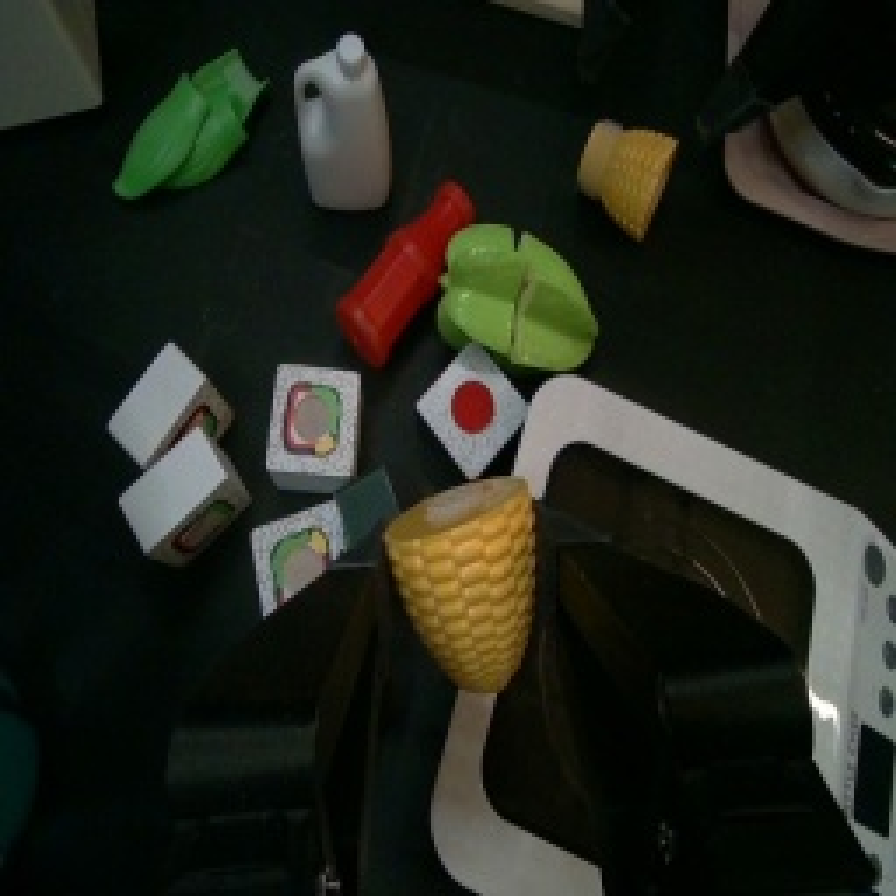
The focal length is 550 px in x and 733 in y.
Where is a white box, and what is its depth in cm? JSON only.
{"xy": [194, 491], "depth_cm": 20.9}
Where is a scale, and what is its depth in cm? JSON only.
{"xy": [806, 565], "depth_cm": 22.2}
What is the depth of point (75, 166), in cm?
27.8
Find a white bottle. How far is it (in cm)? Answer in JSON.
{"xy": [341, 110], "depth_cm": 23.1}
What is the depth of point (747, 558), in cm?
22.3
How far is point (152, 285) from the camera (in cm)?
26.6
